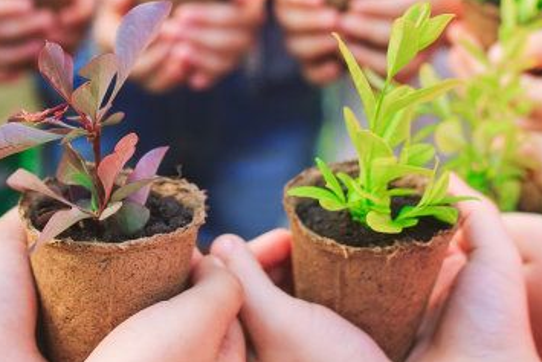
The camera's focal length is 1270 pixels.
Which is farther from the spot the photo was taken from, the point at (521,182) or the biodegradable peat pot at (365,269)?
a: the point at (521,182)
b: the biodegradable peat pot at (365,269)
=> a
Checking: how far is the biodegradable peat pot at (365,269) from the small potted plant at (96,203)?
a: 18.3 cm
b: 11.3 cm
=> b
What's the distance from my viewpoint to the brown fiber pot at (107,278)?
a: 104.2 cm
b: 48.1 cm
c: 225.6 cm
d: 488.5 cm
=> b
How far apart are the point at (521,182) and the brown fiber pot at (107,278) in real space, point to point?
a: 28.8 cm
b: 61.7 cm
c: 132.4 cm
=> a
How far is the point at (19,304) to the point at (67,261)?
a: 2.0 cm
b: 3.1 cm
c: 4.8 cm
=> b
